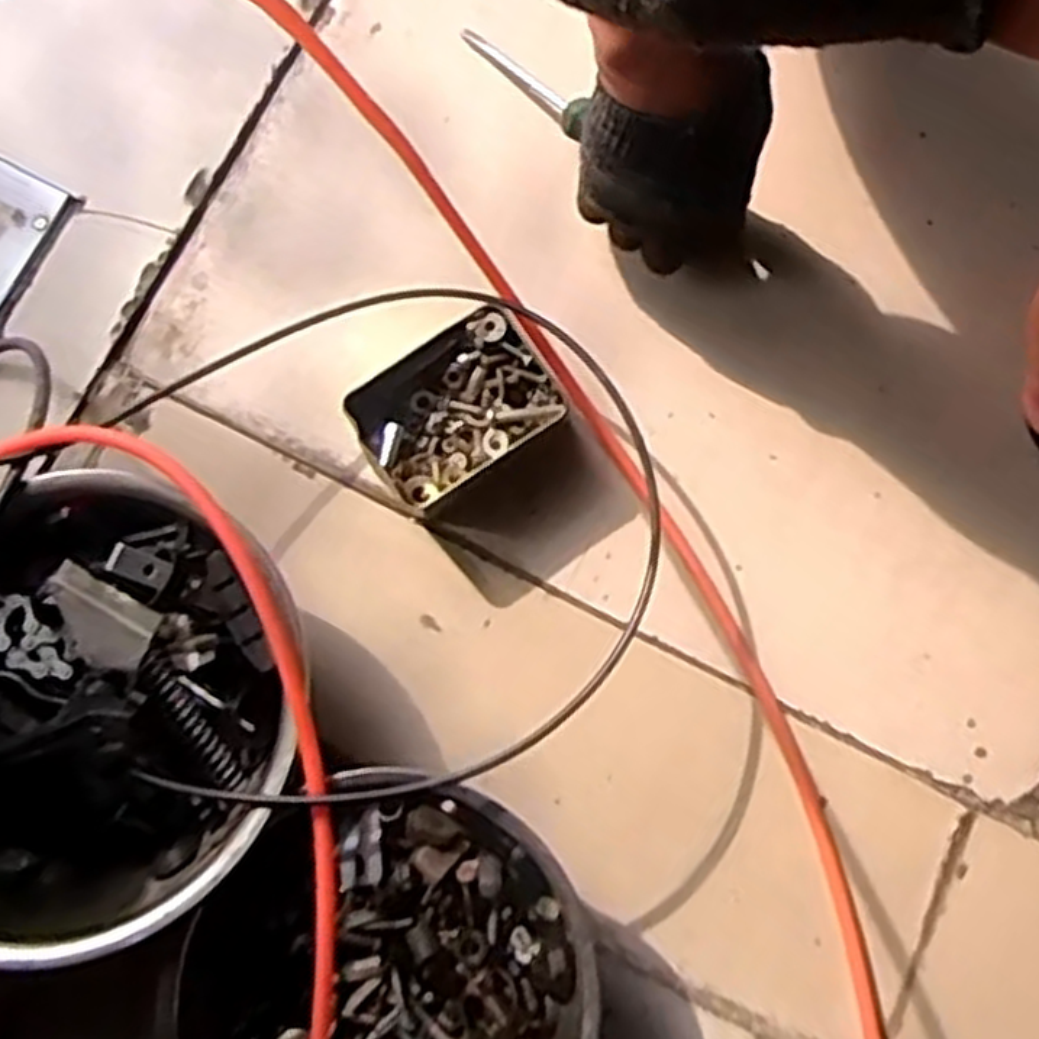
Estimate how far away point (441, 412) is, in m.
0.578
